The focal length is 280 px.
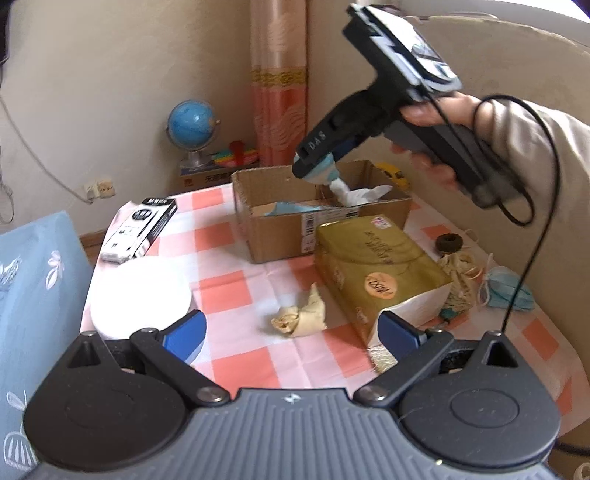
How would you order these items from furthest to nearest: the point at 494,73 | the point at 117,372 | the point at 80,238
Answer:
the point at 80,238
the point at 494,73
the point at 117,372

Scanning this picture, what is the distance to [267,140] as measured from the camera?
3.051ft

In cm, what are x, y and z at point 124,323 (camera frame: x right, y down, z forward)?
(-13.7, 6.2, 19.0)

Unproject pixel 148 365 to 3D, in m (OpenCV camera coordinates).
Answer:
(-0.046, 0.037, 0.074)

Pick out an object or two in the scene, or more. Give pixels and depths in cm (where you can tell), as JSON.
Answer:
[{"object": "black-white carton", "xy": [142, 229], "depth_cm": 38.1}, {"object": "crumpled beige cloth", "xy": [301, 314], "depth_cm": 24.9}, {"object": "white cloth", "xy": [360, 194], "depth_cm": 41.4}, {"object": "toy", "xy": [325, 172]}, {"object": "blue face mask", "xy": [511, 292], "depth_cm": 26.0}, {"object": "box", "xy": [284, 229], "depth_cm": 32.2}]

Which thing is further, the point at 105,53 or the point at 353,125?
the point at 105,53

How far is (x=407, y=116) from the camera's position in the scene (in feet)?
0.567

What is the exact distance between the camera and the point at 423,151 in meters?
0.201

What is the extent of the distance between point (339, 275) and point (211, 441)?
24.1 cm

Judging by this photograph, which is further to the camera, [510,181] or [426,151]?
[426,151]

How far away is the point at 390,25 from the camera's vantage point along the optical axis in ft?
0.464

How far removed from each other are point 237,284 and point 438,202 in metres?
0.391

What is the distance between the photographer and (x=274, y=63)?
740mm

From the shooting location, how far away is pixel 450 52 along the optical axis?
1.050 ft

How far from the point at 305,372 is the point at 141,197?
1.326 m

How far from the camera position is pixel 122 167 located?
1.113 m

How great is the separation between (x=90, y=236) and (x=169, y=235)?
1222 mm

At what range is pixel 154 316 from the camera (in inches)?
7.87
